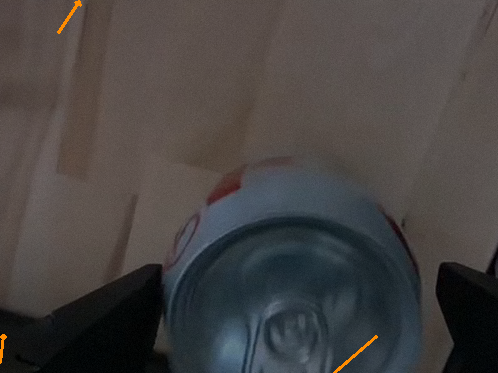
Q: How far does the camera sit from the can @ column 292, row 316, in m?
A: 0.090 meters
